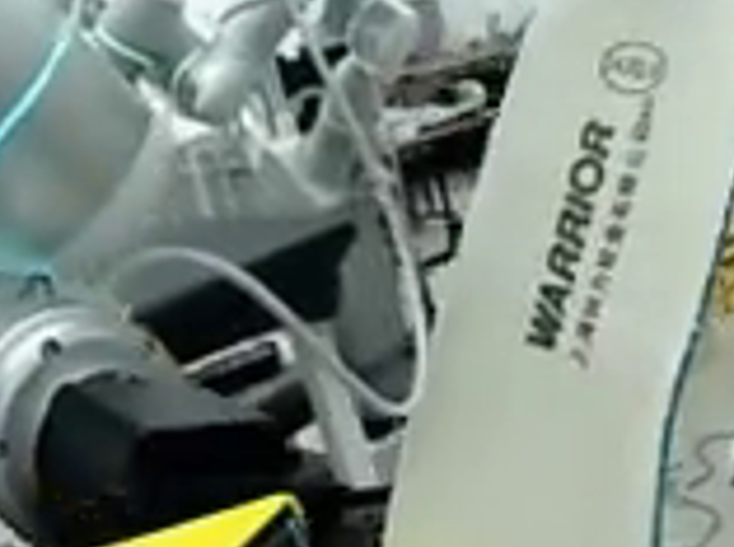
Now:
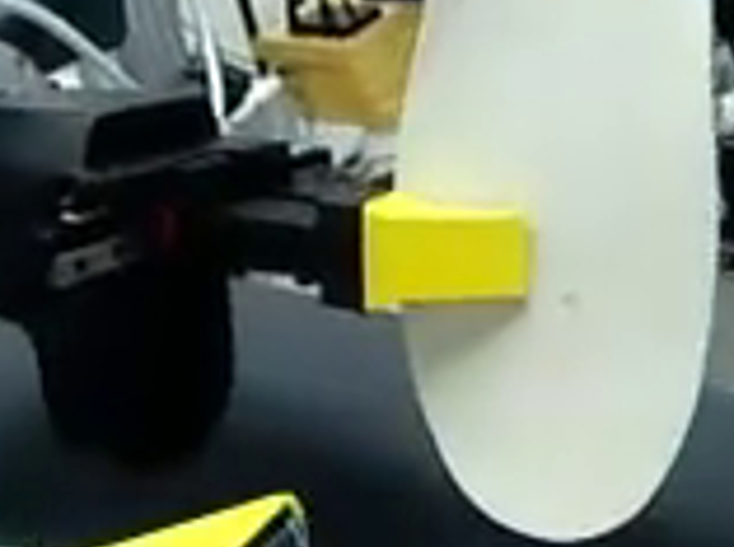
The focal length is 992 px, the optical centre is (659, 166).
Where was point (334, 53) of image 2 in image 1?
hidden
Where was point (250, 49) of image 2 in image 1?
hidden
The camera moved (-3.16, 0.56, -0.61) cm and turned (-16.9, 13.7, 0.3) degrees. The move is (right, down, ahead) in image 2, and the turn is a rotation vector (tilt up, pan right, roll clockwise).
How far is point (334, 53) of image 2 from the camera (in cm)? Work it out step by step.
Match in image 1: hidden, so can't triangulate
Depth by eye: about 221.6 cm
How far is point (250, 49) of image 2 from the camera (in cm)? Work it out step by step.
Match in image 1: hidden, so can't triangulate
Depth by eye: about 233.0 cm
